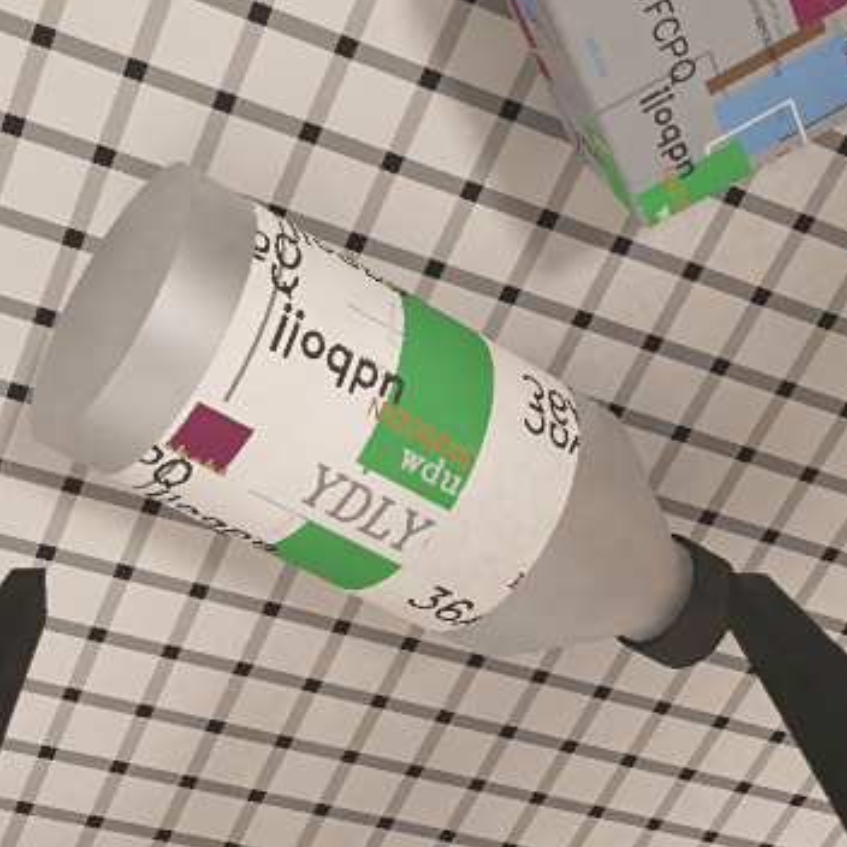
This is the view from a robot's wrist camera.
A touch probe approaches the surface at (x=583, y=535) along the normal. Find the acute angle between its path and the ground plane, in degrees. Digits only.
64
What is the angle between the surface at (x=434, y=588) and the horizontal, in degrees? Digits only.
22
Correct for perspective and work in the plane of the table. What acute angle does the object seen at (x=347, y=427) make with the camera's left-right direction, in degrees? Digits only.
37
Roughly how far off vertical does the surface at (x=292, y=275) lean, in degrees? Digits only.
28
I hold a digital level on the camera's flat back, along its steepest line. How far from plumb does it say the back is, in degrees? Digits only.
58
